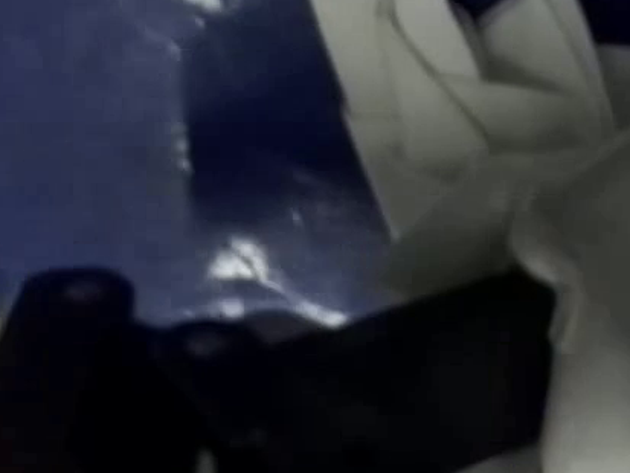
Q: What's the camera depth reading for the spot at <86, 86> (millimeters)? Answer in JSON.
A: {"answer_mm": 157}
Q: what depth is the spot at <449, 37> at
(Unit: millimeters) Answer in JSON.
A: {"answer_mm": 139}
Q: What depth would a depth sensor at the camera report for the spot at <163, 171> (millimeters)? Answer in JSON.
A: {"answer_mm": 161}
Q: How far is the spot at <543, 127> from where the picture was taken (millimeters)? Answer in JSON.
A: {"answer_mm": 140}
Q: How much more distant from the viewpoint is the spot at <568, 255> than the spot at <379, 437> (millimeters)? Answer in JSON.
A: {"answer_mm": 35}
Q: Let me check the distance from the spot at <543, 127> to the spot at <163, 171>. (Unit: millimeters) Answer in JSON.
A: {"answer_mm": 55}
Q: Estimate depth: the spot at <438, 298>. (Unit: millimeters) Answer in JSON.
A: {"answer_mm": 135}
